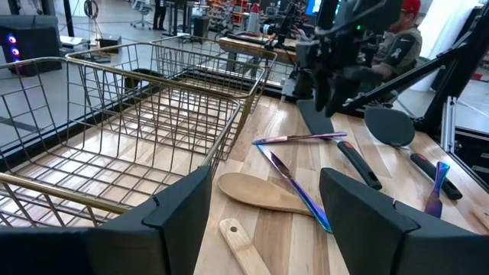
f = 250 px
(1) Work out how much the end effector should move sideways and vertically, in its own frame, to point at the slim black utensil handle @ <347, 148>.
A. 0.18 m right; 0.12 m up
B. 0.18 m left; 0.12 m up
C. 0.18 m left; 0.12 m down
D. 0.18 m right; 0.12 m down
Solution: D
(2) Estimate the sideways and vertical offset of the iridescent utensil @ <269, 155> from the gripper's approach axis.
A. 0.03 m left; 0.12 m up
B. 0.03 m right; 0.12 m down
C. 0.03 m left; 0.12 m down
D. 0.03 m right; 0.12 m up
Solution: B
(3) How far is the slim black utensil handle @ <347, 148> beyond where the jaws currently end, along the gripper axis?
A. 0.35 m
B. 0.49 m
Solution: A
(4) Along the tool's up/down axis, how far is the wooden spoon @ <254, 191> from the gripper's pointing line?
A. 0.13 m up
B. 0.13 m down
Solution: B
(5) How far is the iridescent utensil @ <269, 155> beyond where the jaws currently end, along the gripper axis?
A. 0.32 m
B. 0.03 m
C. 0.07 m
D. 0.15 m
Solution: A
